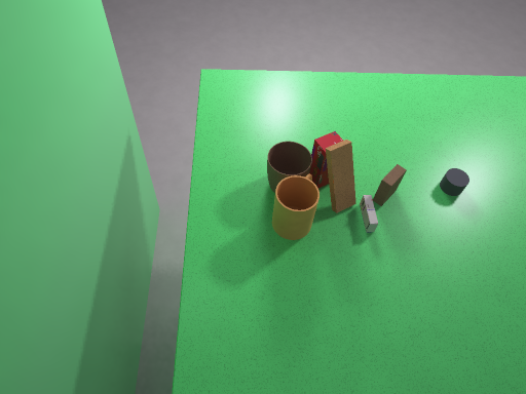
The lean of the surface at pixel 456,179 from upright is 89°.
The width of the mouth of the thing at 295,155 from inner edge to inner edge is 3.4 inches.
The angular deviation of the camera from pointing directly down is 35°.
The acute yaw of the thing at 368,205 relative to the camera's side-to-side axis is 87°.
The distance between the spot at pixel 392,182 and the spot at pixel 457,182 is 6.4 inches.
